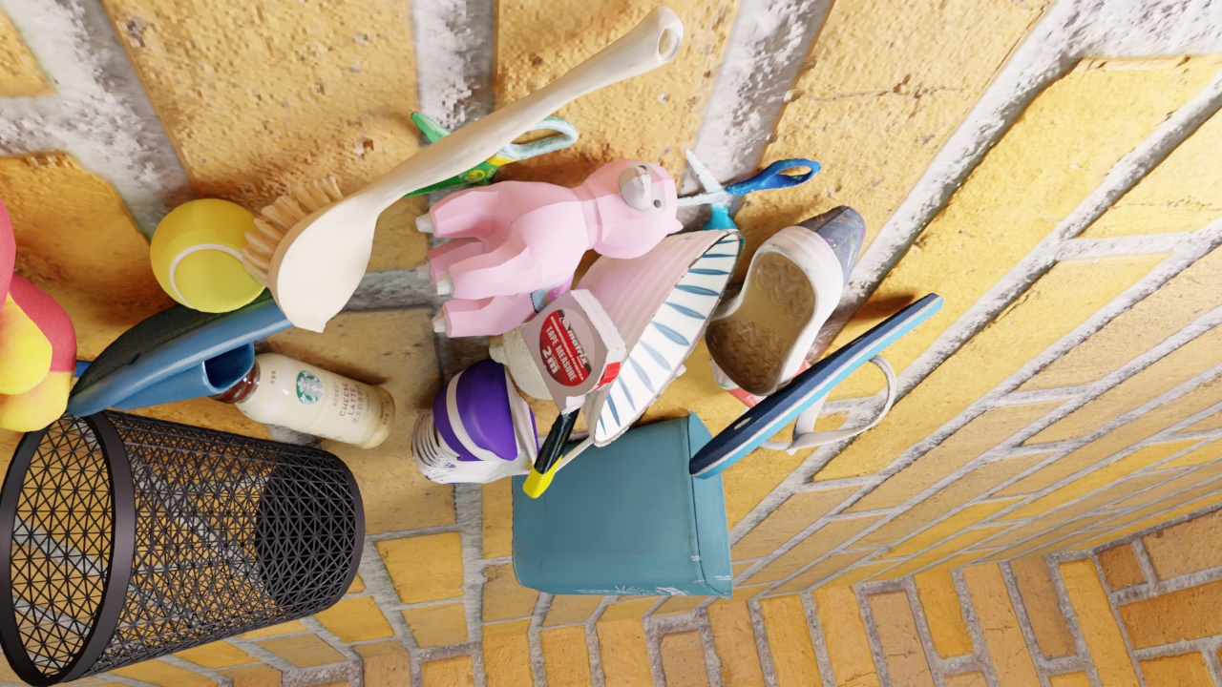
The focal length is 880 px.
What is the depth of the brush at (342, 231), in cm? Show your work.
Opposite edges: (278, 306), (665, 6)
Actual size across the view ≈ 25.6 cm
Apparent size = √((665 - 278)² + (306 - 6)²) = 490 px
Depth = focal length · actual size / apparent size = 880 · 25.6 / 490 = 46.0 cm
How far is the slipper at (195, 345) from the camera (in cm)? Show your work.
Opposite edges: (68, 398), (278, 304)
Actual size across the view ≈ 15.0 cm
Apparent size = √((278 - 68)² + (398 - 304)²) = 230 px
Depth = focal length · actual size / apparent size = 880 · 15.0 / 230 = 57.4 cm
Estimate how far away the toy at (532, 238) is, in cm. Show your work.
Opposite edges: (422, 270), (680, 221)
Actual size across the view ≈ 16.1 cm
Apparent size = √((680 - 422)² + (270 - 221)²) = 263 px
Depth = focal length · actual size / apparent size = 880 · 16.1 / 263 = 53.9 cm
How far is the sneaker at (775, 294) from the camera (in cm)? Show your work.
Opposite edges: (848, 206), (727, 390)
Actual size across the view ≈ 17.4 cm
Apparent size = √((848 - 727)² + (390 - 206)²) = 220 px
Depth = focal length · actual size / apparent size = 880 · 17.4 / 220 = 69.6 cm
